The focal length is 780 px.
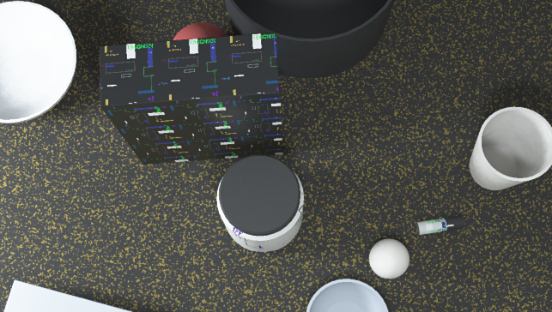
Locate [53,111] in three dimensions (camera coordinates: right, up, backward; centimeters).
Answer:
(-26.2, 5.3, -91.2)

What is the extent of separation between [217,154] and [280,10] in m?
0.196

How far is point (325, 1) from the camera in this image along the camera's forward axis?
0.936 meters

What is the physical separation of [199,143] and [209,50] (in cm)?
15.0

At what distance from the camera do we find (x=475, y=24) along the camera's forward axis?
929 millimetres

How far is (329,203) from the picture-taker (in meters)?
0.876

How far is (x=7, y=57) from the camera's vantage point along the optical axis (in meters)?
0.926

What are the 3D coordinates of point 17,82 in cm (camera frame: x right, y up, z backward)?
(-30.7, 8.7, -91.8)

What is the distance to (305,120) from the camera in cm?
90.2

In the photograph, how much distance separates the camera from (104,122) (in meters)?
0.907

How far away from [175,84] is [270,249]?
0.771 feet

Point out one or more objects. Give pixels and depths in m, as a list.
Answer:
- cup [512, 148]: 0.875 m
- box [194, 97]: 0.690 m
- ball [389, 258]: 0.817 m

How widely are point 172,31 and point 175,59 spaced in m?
0.246

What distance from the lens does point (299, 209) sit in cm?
78.2

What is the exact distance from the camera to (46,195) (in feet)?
2.904
